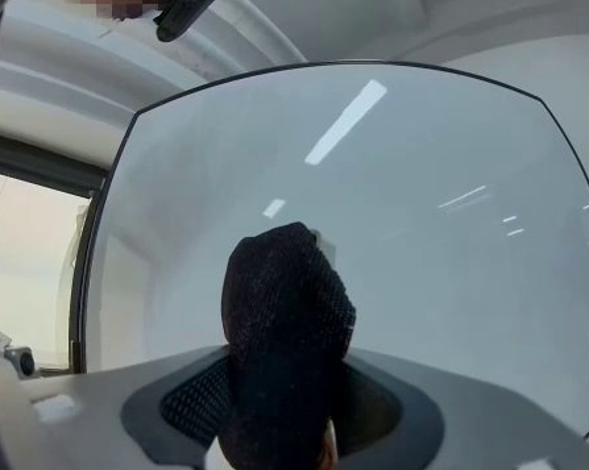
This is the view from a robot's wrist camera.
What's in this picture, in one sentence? A wrist camera view of a gripper with a dark fabric item in front of a shiny white board-like surface.
What's the z-distance of the point at (388,211) from the camera (mm)? Return JSON. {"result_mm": 247}
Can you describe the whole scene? A gripper is in front of a large glossy white surface with a thin dark edge, with a dark cloth-like item at the gripper. Bright streaks of light reflect off the surface. There's a pale wall around it and a dark-framed opening or panel on the left.
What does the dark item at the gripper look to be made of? Woven or knitted fabric
